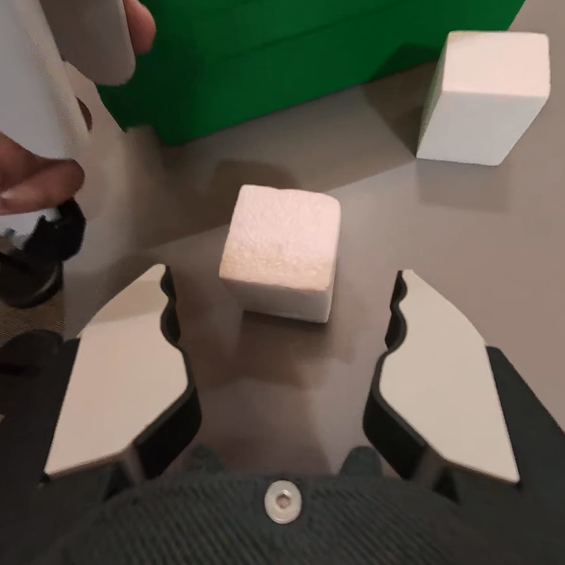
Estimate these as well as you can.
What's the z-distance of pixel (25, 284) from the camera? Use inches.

About 39.6 in.

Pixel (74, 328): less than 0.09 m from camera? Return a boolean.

False

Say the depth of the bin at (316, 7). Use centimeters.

About 17.3 cm.

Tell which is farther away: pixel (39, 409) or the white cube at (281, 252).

The white cube at (281, 252).

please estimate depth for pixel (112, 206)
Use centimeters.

About 22.0 cm.

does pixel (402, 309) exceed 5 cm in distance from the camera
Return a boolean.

True

